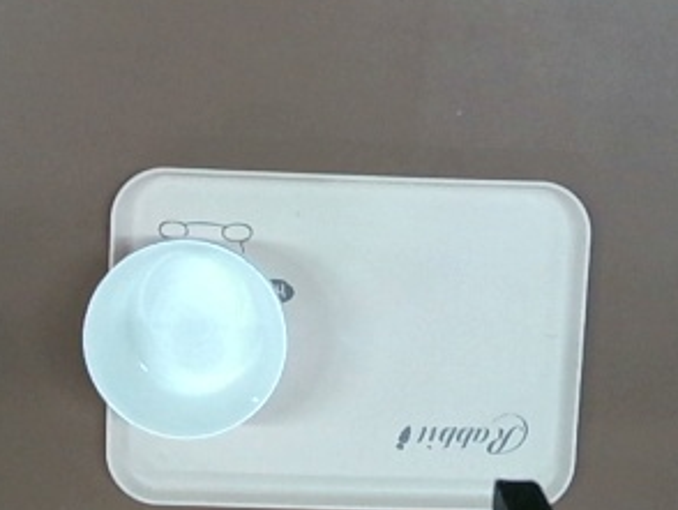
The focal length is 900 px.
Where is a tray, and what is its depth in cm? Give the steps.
Location: (432, 291)
Edge pixels: (341, 509), (351, 177)
Size in pixels = √((351 − 341)² + (509 − 177)²) = 332 px
Physical size ≈ 22.1 cm
Distance = focal length × physical size ÷ size in pixels = 900 × 22.1 ÷ 332 = 59.9 cm
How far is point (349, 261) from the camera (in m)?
0.578
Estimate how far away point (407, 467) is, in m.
0.590
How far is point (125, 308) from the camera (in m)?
0.553
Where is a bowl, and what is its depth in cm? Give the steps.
Location: (185, 324)
Edge pixels: (84, 339), (284, 339)
Size in pixels = 284 − 84 = 200 px
Physical size ≈ 11.9 cm
Distance = focal length × physical size ÷ size in pixels = 900 × 11.9 ÷ 200 = 53.5 cm
